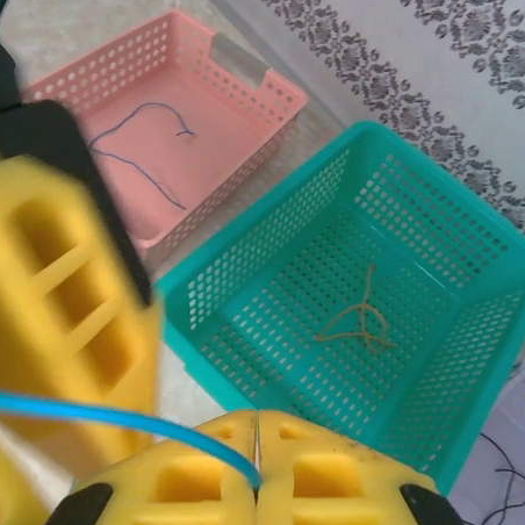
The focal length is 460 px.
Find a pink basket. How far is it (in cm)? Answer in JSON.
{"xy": [158, 63], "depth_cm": 59.3}
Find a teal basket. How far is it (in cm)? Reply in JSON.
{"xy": [460, 281], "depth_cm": 54.2}
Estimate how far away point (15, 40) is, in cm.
58.1
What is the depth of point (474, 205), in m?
0.494
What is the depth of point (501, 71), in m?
0.485
